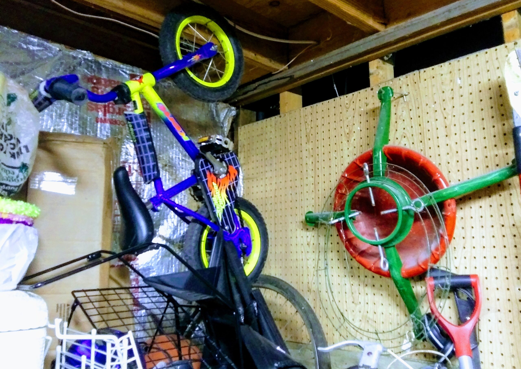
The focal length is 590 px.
Prompt: For a 0.24 feet opening, is the green circular ring narrow enough? Yes or no?
Response: no

Prompt: Please estimate the real-world length of the yellow bicycle frame tube near (159, 109), taking its longest visible dimension.
Response: about 1.0 feet

Prompt: Check whether the width of the shovel handle grip is under 0.2 feet. Yes or no?
Response: no

Prompt: Which object lies further away from the lens, the green circular ring or the shovel handle grip?
Response: the green circular ring

Prompt: Length of the shovel handle grip?
Response: about 0.7 feet

